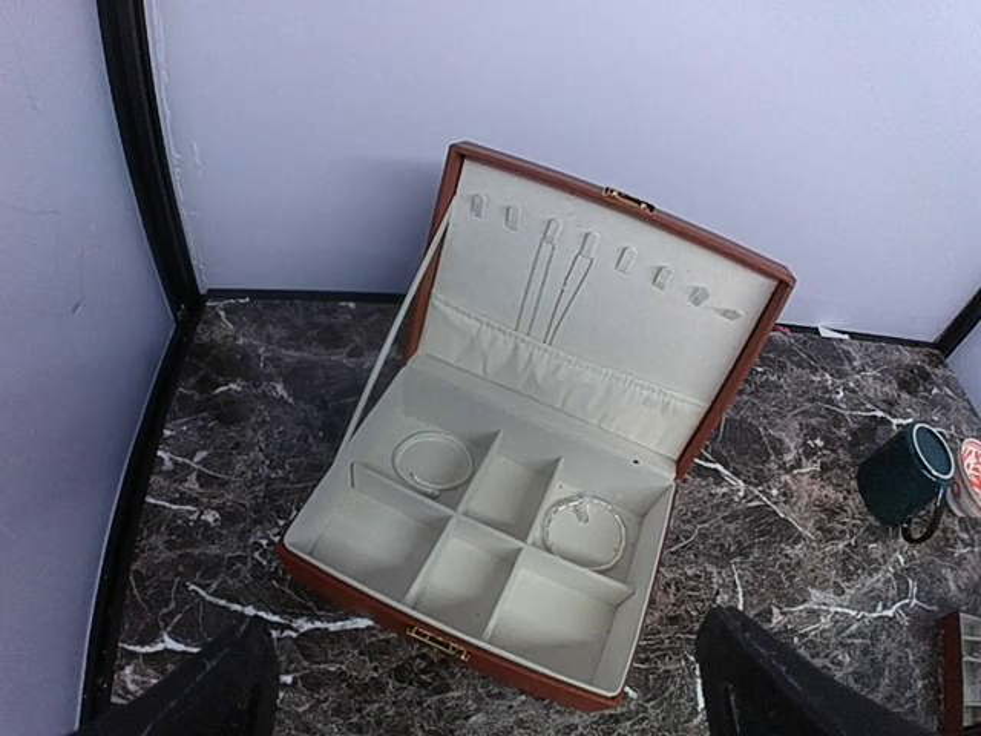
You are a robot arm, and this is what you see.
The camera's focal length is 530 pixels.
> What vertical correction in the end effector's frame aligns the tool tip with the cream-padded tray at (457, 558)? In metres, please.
down: 0.184 m
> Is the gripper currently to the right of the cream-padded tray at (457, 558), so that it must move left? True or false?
true
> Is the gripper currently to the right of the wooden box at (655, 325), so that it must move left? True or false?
false
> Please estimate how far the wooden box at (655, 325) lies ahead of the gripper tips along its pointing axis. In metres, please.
0.258 m
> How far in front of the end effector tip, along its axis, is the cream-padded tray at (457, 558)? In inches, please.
8.4 in
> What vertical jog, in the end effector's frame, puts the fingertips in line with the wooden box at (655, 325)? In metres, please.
down: 0.023 m
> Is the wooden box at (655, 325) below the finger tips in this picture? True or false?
false
